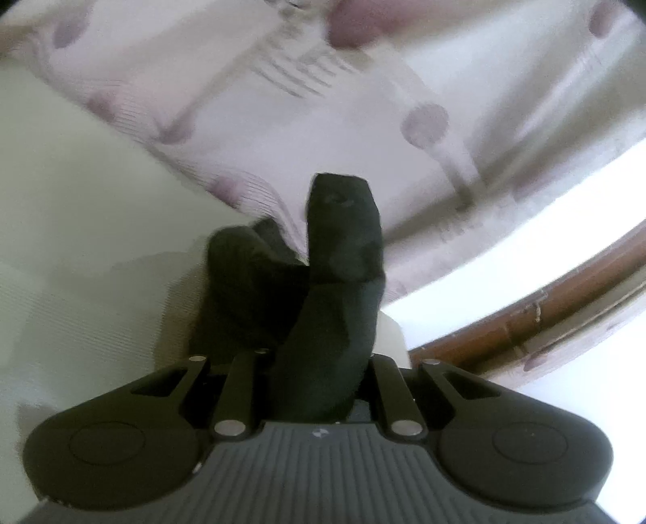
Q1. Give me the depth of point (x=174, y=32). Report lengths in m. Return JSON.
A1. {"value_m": 0.243}

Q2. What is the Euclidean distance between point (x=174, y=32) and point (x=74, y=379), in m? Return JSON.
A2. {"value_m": 0.391}

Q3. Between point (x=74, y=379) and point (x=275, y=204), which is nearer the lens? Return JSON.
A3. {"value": "point (x=74, y=379)"}

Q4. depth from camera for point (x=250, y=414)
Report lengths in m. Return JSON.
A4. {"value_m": 0.065}

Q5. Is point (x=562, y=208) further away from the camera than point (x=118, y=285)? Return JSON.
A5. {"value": true}

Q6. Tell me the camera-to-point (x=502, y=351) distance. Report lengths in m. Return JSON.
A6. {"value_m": 1.213}

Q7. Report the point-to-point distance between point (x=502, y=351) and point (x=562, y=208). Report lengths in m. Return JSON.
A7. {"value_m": 0.929}

